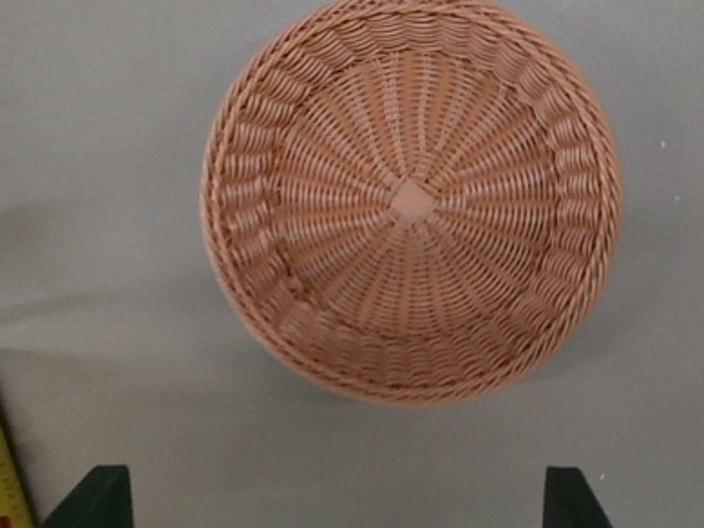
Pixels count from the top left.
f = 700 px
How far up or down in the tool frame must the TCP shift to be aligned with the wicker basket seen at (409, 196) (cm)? It's 3.4 centimetres up in the gripper's frame.
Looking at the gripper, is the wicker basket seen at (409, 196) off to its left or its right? Right, that's it.
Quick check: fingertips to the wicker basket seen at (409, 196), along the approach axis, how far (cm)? 37.7 centimetres in the pointing direction.
